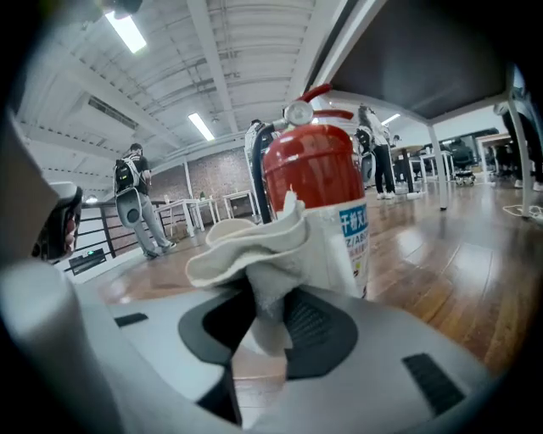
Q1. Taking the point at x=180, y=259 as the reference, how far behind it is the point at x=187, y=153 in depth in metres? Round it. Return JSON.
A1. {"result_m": 2.7}

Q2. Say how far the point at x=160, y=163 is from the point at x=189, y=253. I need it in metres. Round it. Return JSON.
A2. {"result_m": 4.6}

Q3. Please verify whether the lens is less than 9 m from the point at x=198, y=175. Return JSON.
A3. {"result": true}

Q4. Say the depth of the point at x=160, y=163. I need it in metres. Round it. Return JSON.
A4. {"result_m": 3.6}

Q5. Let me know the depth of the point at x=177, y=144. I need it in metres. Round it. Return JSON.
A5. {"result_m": 3.2}

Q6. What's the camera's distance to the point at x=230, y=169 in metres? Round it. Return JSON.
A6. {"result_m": 4.0}

